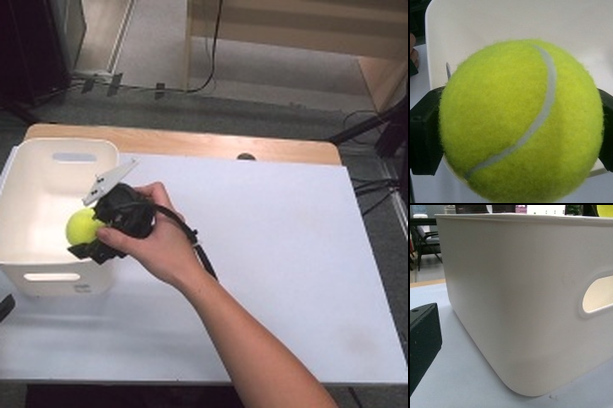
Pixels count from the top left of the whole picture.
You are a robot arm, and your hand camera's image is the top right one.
Tell me which of point (x=508, y=184) and point (x=410, y=80) sits nearer to the lens. Format: JSON

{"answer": "point (x=508, y=184)"}

Tell me the distance from the camera to the ball @ (x=521, y=121). Report lengths in inches. Format: JSON

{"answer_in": 2.4}

What is the depth value of point (x=511, y=145)? Report lengths in inches. Format: JSON

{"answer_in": 2.4}

I'd like to know which is nearer the camera: point (x=505, y=140) or point (x=503, y=27). Format: JSON

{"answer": "point (x=505, y=140)"}

What is the distance between the camera and point (x=467, y=163)? Report lengths in inches. Format: JSON

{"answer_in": 2.5}

